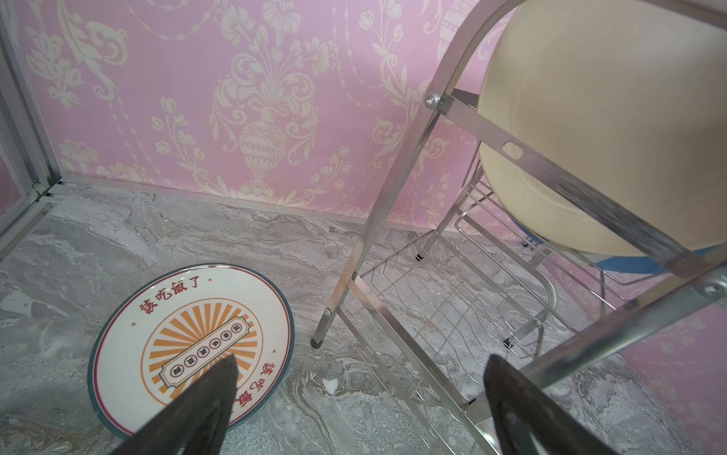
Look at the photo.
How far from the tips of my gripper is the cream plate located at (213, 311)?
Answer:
roughly 318 mm
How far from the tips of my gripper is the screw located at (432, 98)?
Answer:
roughly 156 mm
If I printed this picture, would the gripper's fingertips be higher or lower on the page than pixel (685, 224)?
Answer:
lower
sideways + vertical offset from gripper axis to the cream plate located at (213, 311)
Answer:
196 mm to the left and 163 mm down
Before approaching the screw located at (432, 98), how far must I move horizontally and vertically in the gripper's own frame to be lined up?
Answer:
48 mm to the right and 81 mm up
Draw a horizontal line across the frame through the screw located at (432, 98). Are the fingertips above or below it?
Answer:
below
